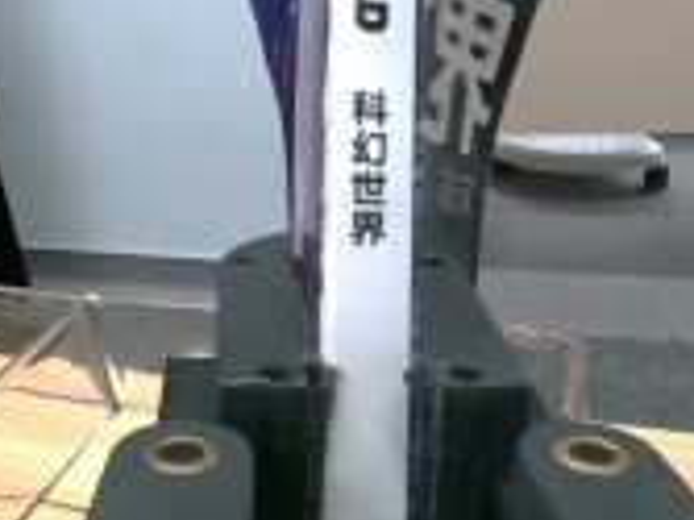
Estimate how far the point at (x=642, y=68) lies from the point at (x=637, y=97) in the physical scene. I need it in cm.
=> 4 cm
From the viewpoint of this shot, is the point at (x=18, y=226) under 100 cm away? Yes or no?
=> no
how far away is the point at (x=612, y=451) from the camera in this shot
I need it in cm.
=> 8 cm
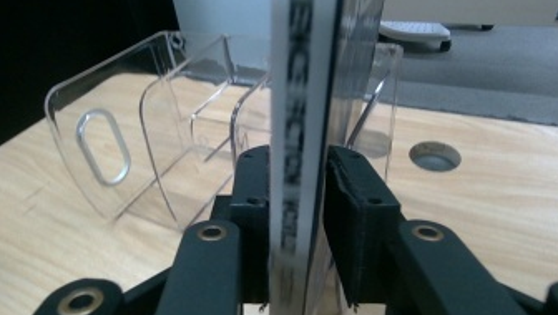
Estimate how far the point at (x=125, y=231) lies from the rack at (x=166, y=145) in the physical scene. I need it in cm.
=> 11 cm
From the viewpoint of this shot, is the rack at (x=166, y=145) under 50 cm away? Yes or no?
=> yes
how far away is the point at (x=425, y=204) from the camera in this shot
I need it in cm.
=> 33 cm
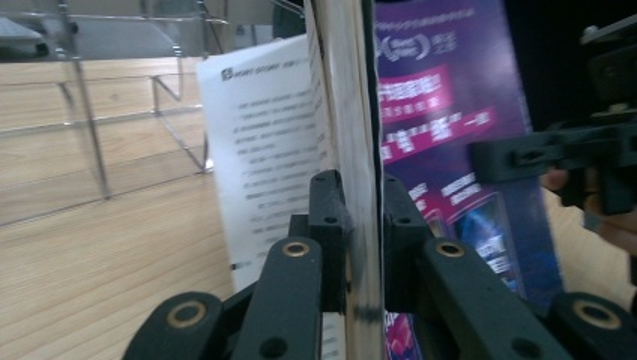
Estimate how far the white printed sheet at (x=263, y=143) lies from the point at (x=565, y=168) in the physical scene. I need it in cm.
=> 17 cm
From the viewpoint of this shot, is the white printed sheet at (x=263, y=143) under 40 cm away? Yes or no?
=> yes
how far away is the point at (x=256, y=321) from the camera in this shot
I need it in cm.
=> 5 cm
